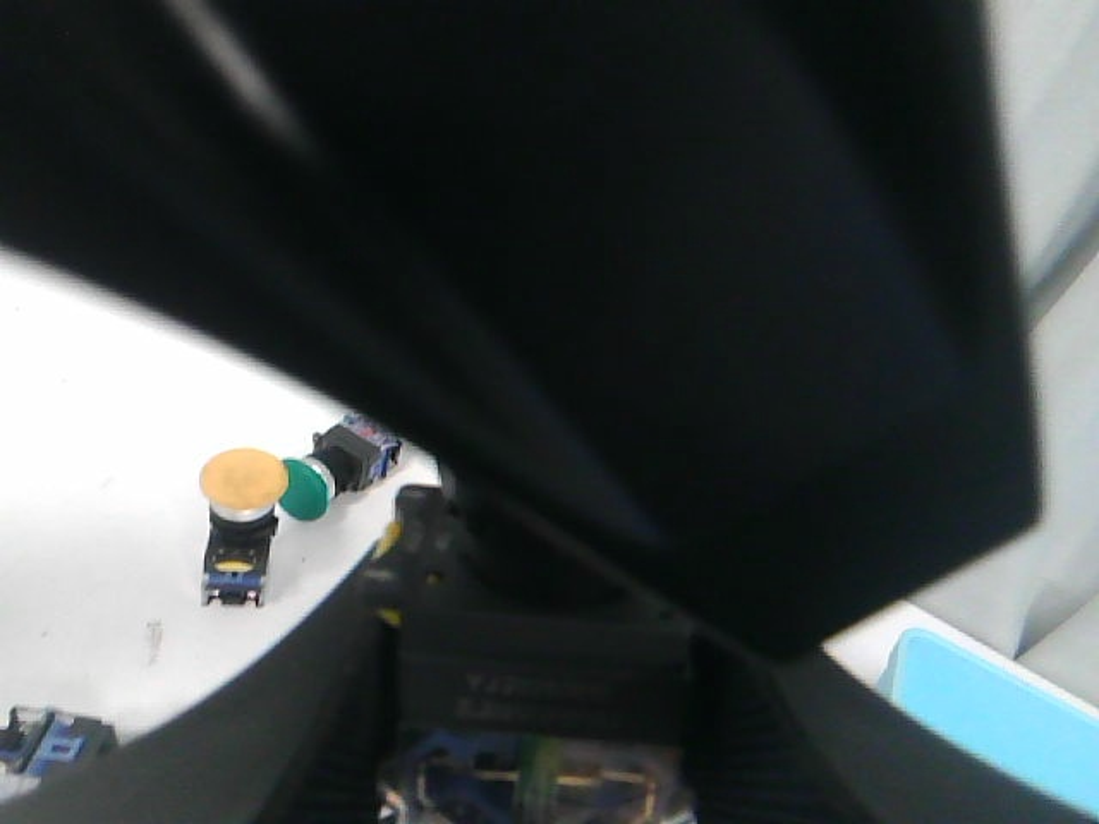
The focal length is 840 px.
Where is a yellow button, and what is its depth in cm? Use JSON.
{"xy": [242, 479], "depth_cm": 40.4}
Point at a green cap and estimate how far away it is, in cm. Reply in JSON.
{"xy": [303, 502], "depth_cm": 47.9}
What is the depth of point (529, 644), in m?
0.09
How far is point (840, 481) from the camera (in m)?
0.06
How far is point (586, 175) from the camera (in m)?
0.05
